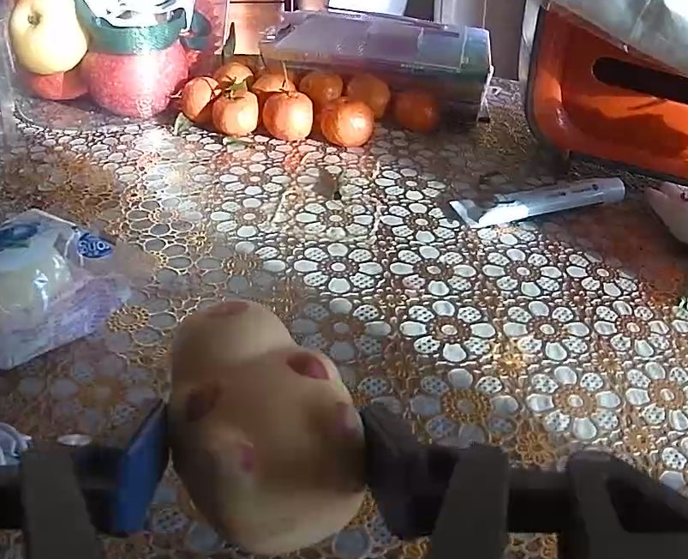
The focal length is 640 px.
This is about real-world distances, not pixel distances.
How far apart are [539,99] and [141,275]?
27.3 centimetres

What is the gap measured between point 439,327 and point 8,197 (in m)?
0.277

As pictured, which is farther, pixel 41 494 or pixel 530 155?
pixel 530 155

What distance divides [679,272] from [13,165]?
0.438 m

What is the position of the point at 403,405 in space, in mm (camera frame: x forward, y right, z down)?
(252, 24, 50)

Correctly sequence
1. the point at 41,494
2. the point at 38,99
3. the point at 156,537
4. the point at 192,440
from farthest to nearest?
the point at 38,99 → the point at 156,537 → the point at 192,440 → the point at 41,494

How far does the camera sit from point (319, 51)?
0.461 meters

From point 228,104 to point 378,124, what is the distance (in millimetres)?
114

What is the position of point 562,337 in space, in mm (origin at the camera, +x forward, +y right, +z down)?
(291, 104, 27)

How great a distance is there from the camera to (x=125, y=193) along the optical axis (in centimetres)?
37.2

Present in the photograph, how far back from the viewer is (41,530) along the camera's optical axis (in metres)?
0.065

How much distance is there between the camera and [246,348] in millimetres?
142

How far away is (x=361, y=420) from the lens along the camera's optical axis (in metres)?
0.131

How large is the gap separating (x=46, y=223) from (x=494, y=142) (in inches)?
12.89

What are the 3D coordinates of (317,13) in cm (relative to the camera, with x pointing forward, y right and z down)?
(51.8, -1.9, -22.8)

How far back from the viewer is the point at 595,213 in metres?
0.386

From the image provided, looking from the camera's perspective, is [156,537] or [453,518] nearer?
[453,518]

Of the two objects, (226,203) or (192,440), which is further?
(226,203)

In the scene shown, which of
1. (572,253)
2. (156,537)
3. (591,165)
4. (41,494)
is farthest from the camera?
(591,165)

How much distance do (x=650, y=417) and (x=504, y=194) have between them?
0.189m

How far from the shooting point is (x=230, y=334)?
14.6 cm

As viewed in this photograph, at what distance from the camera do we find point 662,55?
1.052 ft

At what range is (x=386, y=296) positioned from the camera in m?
0.308
